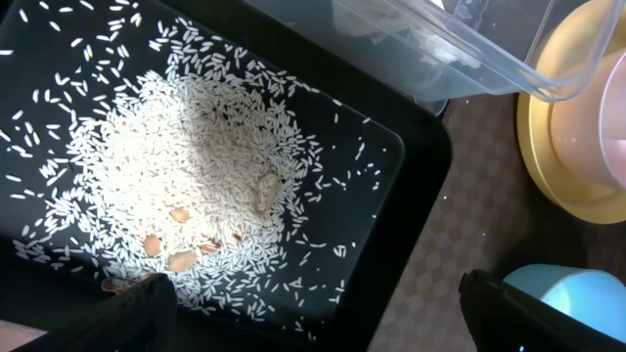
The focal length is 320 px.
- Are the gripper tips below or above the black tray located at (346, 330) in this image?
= above
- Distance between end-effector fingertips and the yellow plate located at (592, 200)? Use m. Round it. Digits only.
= 0.31
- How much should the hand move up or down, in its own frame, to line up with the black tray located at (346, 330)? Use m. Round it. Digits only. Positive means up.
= -0.12
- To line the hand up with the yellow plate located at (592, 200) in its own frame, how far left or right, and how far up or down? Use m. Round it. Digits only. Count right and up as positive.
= 0.25, -0.07
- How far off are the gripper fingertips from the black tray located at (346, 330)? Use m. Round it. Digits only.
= 0.15
